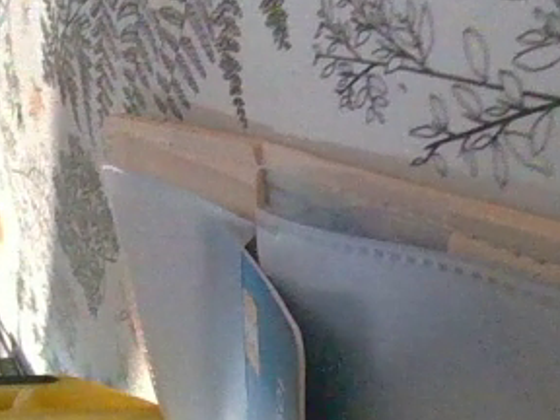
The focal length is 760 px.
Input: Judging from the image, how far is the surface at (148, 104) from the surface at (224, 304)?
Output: approx. 51mm
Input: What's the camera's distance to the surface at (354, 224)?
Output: approx. 100mm
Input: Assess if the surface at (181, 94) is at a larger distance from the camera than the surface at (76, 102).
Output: no
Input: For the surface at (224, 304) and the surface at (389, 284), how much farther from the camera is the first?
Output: approx. 37mm
